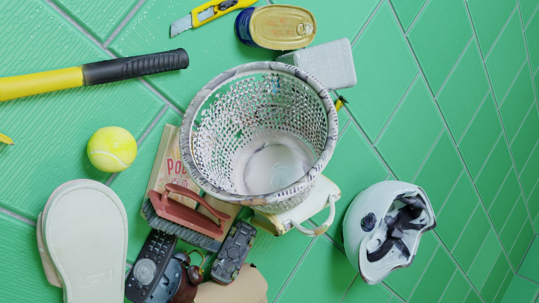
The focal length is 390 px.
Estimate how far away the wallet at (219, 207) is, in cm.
70.3
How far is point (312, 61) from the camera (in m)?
0.66
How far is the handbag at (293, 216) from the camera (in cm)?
73.0
